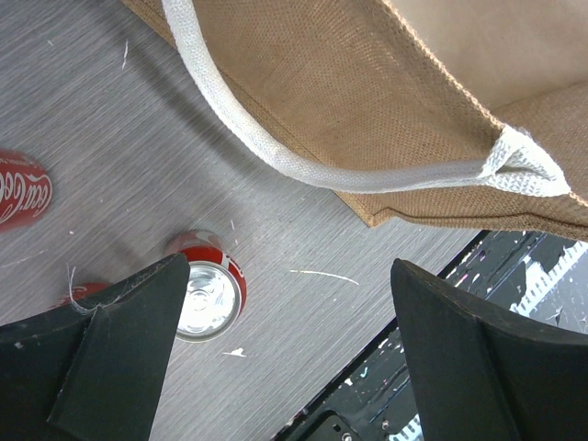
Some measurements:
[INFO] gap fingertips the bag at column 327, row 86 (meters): 0.12
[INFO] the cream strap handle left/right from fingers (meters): right by 0.08
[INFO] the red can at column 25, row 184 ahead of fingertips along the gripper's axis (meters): 0.09
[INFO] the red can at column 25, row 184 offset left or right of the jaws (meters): left by 0.18
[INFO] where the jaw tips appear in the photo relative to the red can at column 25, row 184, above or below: below
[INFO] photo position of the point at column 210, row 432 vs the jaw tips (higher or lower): lower
